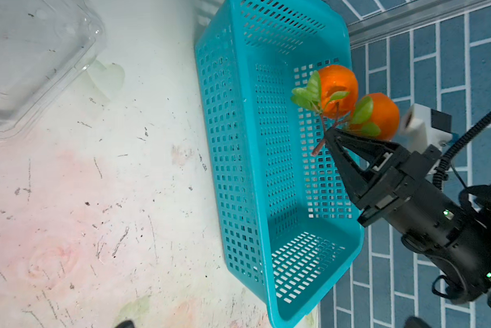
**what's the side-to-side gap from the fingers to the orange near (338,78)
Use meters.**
Around 0.084 m right.

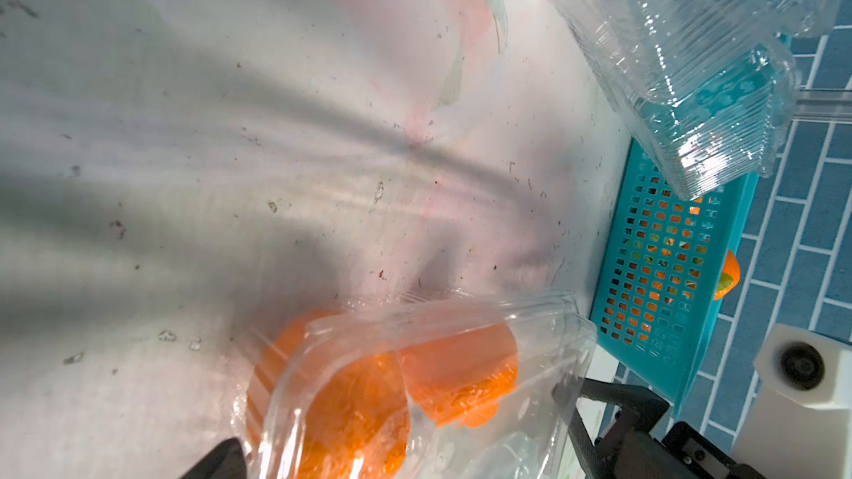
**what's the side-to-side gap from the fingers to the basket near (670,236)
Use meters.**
Around 0.233 m right.

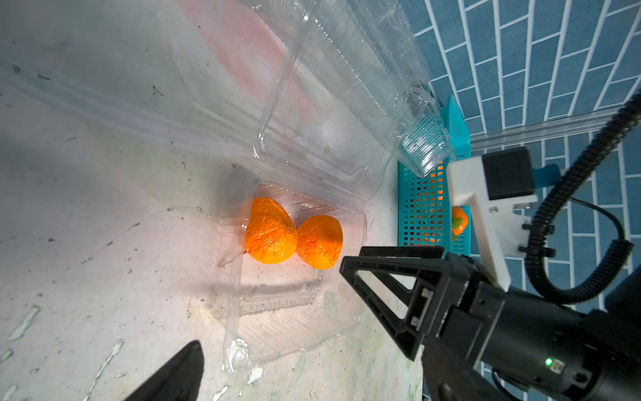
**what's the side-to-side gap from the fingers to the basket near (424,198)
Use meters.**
Around 0.218 m right.

